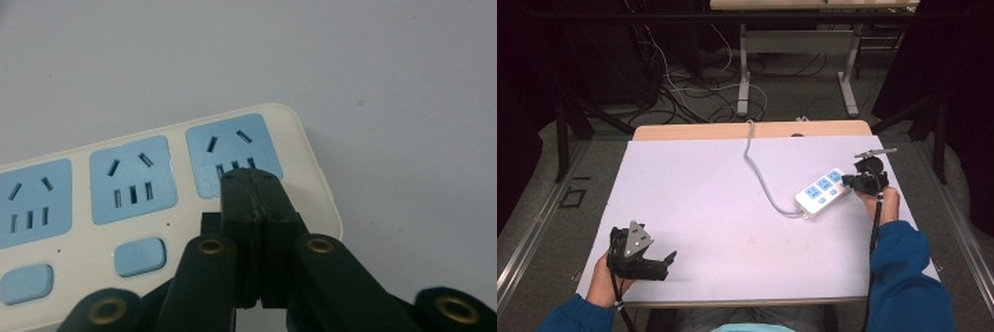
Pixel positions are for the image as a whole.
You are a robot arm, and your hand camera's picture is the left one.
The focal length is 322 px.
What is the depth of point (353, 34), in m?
0.197
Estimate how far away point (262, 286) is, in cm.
7.7
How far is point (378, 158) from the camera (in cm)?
15.8
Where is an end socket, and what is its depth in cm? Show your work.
Location: (230, 155)
Edges: (192, 165), (272, 145)
Size in pixels = sqrt((272 - 192)^2 + (165 - 145)^2) = 82 px
Real size ≈ 3.4 cm
Depth = focal length * real size / size in pixels = 322 * 3.4 / 82 = 13.4 cm
